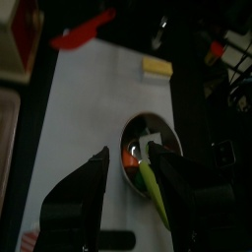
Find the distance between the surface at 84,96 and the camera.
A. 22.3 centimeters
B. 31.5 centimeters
B. 31.5 centimeters
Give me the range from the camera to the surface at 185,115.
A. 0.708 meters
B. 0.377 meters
B. 0.377 meters
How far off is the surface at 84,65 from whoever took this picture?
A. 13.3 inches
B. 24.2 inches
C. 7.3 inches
A. 13.3 inches
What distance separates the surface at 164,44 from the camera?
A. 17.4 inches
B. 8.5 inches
A. 17.4 inches
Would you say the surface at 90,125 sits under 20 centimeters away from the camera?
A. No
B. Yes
A. No
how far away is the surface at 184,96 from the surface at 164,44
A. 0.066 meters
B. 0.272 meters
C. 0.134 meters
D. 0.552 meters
C. 0.134 meters
